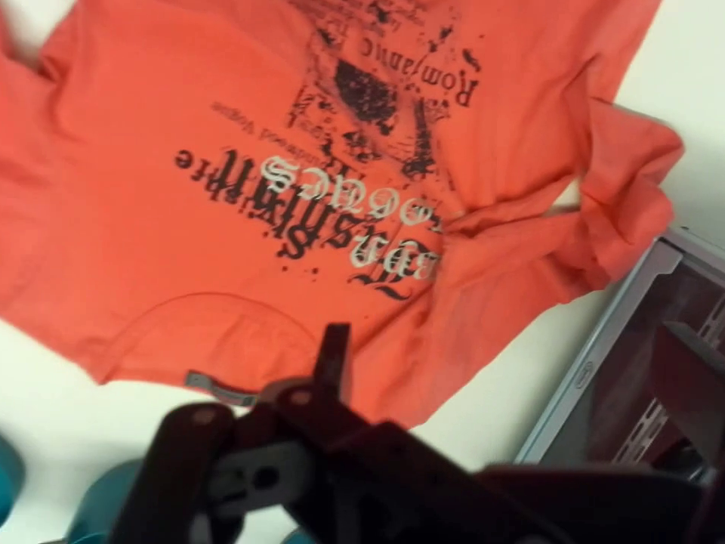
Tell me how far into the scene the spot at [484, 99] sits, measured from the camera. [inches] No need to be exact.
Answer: 16 in.
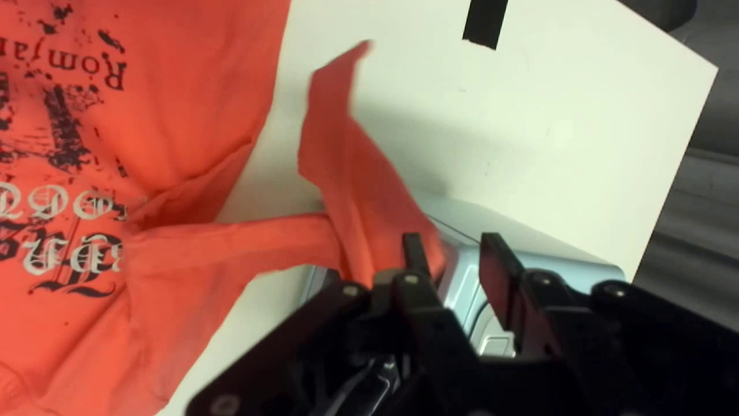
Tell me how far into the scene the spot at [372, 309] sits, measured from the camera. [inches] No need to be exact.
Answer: 5 in.
